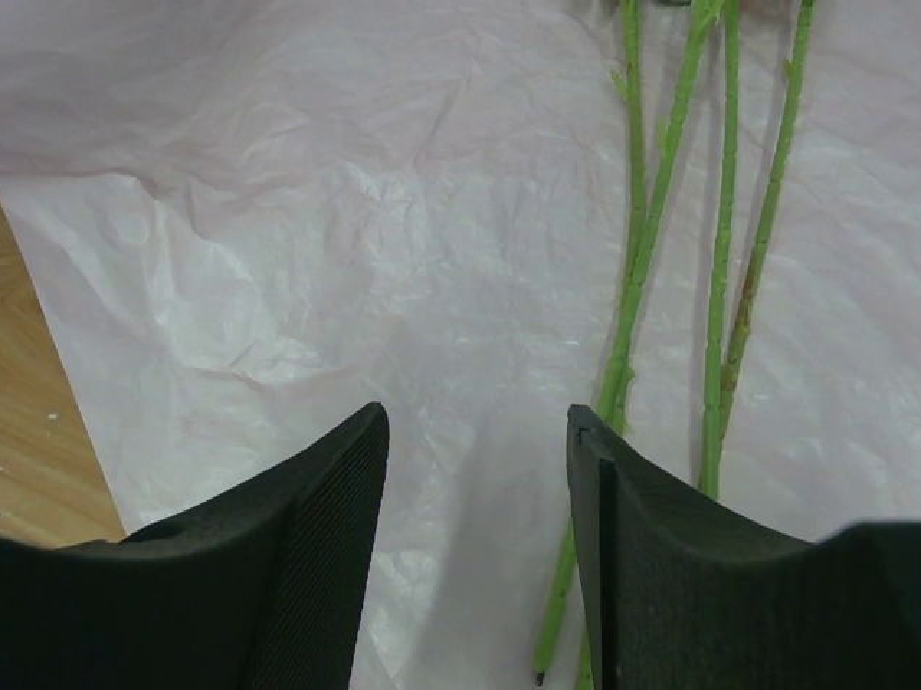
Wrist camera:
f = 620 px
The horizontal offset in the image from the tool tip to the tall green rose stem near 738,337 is 8.7 cm to the right.
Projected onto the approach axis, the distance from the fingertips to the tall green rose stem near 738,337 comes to 5.8 cm.
